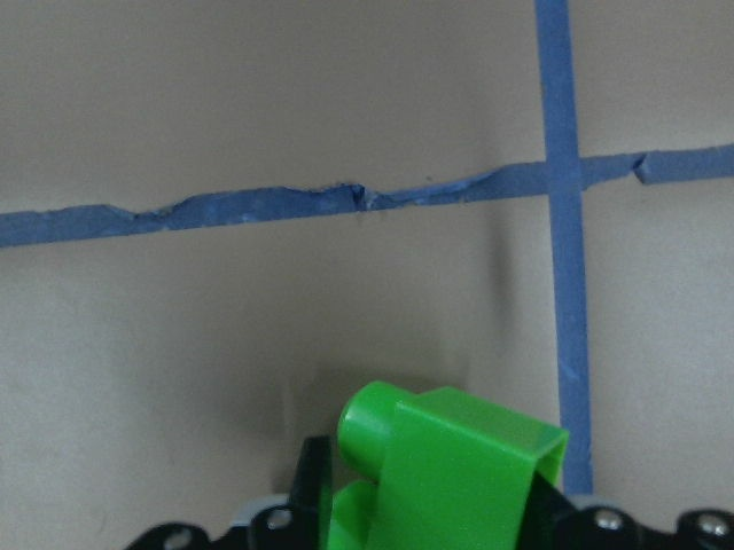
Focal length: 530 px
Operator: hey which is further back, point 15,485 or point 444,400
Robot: point 15,485
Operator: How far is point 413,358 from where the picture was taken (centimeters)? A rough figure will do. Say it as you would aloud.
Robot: seventeen centimetres
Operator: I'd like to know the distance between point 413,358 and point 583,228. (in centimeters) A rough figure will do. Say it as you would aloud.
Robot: seven centimetres
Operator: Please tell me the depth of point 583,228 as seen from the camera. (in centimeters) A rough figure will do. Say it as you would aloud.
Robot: seventeen centimetres
